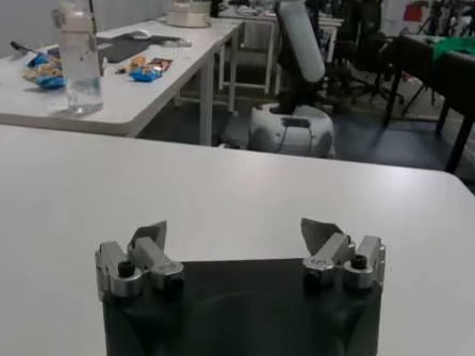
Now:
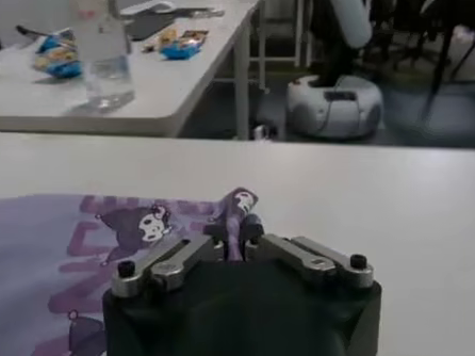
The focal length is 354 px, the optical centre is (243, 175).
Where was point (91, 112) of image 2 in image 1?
[68, 115]
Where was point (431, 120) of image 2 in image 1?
[379, 151]
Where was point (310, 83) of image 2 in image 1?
[271, 110]
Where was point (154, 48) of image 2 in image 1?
[126, 70]
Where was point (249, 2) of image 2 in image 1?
[218, 35]
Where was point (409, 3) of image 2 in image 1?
[367, 47]
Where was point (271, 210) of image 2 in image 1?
[176, 180]
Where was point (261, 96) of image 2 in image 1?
[229, 118]
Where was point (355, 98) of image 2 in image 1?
[308, 126]
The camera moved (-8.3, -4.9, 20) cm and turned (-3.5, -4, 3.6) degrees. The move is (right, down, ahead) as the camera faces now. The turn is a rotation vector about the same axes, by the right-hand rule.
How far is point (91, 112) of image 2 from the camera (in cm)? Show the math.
Same point in image 1: (68, 115)
Lens distortion: small
With the camera's turn undone = (68, 115) rotated by (3.5, 4, -3.6) degrees = (92, 105)
Parallax in y = 105 − 112 = -7 px, too small to triangulate
Depth by eye ≈ 51.0 cm
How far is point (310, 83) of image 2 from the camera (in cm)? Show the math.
Same point in image 1: (271, 110)
Lens distortion: small
With the camera's turn undone = (271, 110) rotated by (3.5, 4, -3.6) degrees = (292, 84)
Parallax in x = 292 − 310 = -18 px
Pixels from centre = 292 − 243 = 49 px
Depth = (focal length × move right − pixels from centre × move ahead) / parallax = (354 × (-8.3) − 49 × 20) / (-18) = (-2938.2 − 980) / (-18) = -3918.2 / (-18) = 217.7 cm
